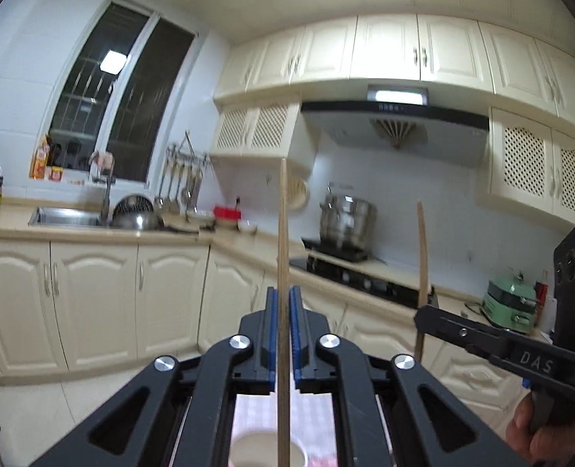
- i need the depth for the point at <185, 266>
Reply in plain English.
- Maybe 1181 mm.
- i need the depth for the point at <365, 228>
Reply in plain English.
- Maybe 1108 mm.
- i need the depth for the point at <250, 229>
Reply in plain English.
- Maybe 1788 mm.
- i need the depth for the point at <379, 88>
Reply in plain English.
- Maybe 987 mm.
